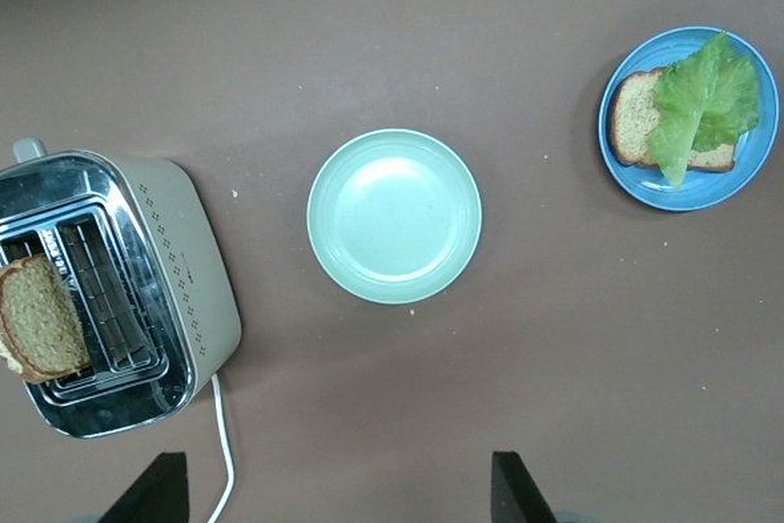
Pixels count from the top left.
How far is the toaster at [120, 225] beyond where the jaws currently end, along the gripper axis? 275 mm
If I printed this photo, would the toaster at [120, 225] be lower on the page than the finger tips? No
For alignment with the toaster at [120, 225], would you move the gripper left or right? Left
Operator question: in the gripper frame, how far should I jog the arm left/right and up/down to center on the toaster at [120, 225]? Left: 204 mm and up: 74 mm
